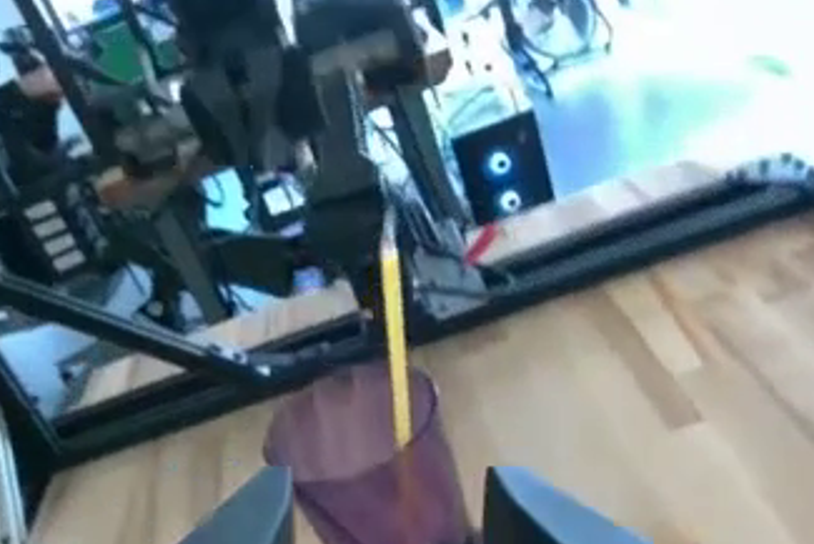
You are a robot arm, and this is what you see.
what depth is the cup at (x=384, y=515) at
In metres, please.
0.376 meters.

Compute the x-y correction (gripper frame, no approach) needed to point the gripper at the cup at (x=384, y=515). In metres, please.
0.014 meters right / 0.139 meters down.

